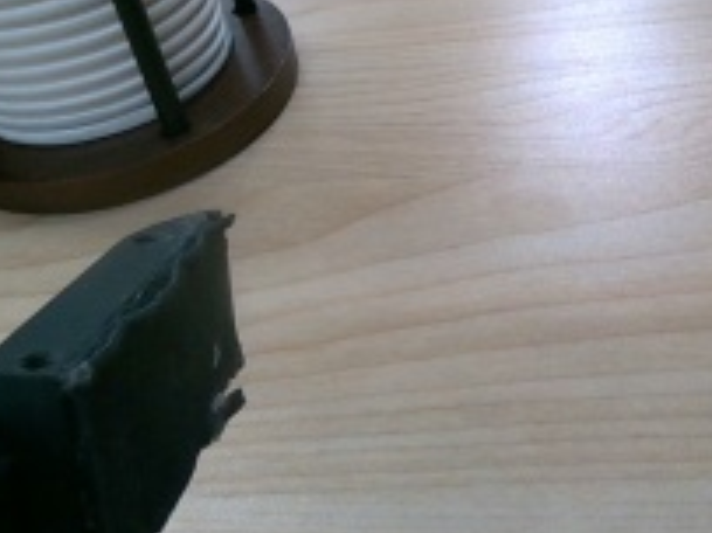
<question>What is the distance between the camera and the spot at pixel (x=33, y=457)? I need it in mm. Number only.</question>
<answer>70</answer>
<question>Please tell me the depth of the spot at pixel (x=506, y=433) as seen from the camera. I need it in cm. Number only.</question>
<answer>14.3</answer>
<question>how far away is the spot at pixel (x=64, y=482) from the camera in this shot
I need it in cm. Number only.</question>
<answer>7.0</answer>
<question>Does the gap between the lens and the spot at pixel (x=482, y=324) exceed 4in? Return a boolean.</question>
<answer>true</answer>
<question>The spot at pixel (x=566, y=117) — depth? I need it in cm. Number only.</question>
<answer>20.3</answer>
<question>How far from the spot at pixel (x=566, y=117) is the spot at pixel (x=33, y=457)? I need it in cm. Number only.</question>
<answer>16.8</answer>
